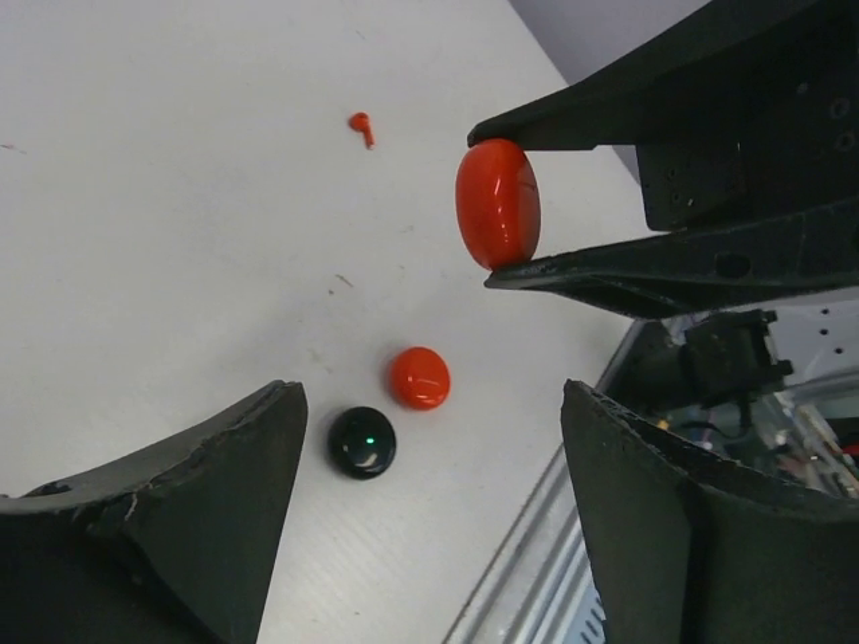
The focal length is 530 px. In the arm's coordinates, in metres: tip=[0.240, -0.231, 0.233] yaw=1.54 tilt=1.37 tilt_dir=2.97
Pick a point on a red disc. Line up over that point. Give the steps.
Red disc: at (497, 184)
Going straight down, the gripper lands at: (235, 486)
Gap right in the image ≈ 0.017 m
Gap up in the image ≈ 0.072 m
Image right, in the arm's axes = (cos(yaw), sin(yaw)) = (cos(1.54), sin(1.54)) = (0.031, 1.000)
Image up, in the arm's axes = (-sin(yaw), cos(yaw)) = (-1.000, 0.031)
Move = gap right × image right + gap up × image up = 0.017 × (0.031, 1.000) + 0.072 × (-1.000, 0.031) = (-0.071, 0.019) m
Goal = tip + move = (0.240, -0.231) + (-0.071, 0.019) = (0.169, -0.212) m
Distance to move = √((-0.071)² + 0.019²) = 0.073 m
Lined up to begin with (within 0.02 m)? 0.073 ≥ 0.02, so no
